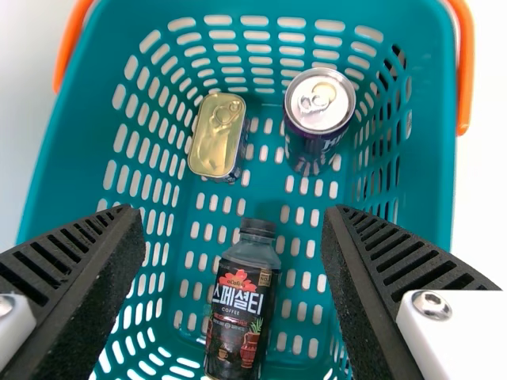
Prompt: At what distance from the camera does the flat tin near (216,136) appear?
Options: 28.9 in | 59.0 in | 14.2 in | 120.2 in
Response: 14.2 in

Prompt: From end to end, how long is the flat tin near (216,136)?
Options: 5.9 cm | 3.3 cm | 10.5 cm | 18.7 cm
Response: 10.5 cm

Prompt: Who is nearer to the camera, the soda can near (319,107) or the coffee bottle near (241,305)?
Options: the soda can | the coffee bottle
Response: the soda can

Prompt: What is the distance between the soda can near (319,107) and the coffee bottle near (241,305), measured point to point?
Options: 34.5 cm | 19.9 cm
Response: 19.9 cm

